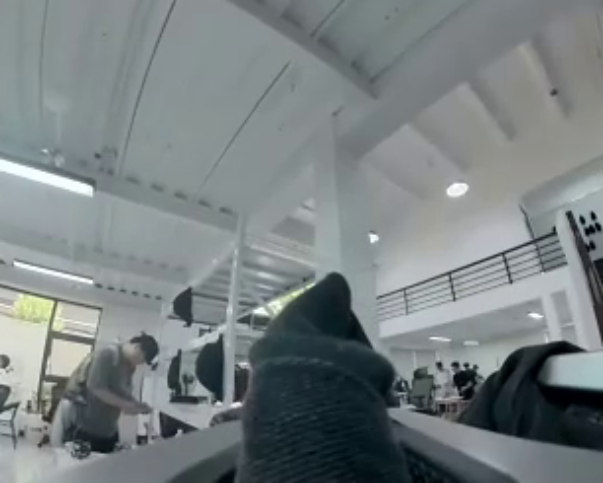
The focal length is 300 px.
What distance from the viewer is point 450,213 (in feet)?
23.256

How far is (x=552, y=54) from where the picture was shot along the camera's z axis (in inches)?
153.60

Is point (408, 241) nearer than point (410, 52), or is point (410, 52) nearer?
point (410, 52)

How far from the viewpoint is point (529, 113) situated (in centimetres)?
527.5

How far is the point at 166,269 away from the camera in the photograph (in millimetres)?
4228

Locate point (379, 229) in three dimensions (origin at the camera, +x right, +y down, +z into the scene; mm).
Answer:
(2155, -347, 8047)

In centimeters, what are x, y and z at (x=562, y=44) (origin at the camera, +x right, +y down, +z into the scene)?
(458.9, -373.8, 367.0)

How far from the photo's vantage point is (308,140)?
2.163m

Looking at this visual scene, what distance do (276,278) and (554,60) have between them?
6.491 m

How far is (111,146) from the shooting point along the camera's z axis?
2.180 meters

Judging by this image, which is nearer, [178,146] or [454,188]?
[178,146]

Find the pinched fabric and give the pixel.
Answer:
(326, 436)

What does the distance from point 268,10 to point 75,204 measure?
2.791 meters

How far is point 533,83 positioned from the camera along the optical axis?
4636 mm

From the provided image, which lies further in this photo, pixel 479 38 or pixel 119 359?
pixel 119 359

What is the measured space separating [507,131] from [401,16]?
6.294 metres

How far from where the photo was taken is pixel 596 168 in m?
4.611

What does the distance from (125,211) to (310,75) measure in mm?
2433
